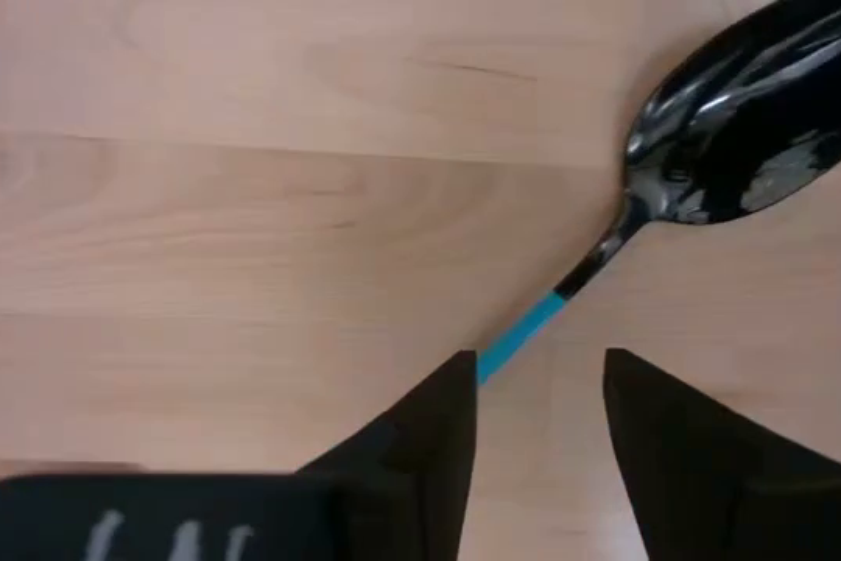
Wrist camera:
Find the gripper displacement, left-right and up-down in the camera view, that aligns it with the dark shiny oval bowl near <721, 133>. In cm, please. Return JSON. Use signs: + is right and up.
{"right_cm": 3.9, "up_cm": 4.8}

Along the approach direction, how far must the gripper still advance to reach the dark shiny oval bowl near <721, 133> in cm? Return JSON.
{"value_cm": 1.5}

